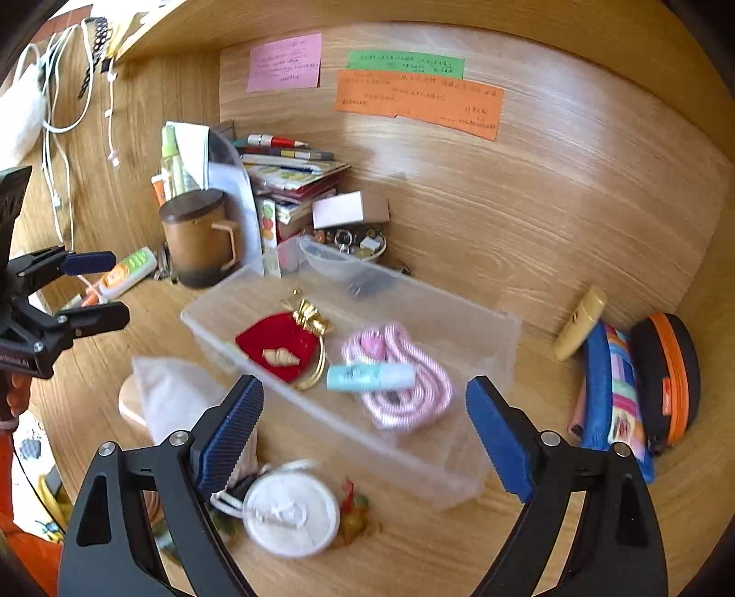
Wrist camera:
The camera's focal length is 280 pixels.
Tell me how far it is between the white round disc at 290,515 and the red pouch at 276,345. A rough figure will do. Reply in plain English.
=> The straight-line distance between the white round disc at 290,515 and the red pouch at 276,345 is 158mm.
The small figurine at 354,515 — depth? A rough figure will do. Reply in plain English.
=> The image puts the small figurine at 354,515 at a depth of 157mm.
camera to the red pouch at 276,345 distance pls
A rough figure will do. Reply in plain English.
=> In this image, the depth of the red pouch at 276,345 is roughly 260mm.
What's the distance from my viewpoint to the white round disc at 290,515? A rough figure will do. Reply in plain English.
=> The image puts the white round disc at 290,515 at a depth of 141mm.
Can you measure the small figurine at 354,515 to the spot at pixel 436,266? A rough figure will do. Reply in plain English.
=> The small figurine at 354,515 and the spot at pixel 436,266 are 308mm apart.
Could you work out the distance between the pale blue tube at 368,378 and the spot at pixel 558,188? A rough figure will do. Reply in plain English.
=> A string stretched from the pale blue tube at 368,378 to the spot at pixel 558,188 would measure 280mm.
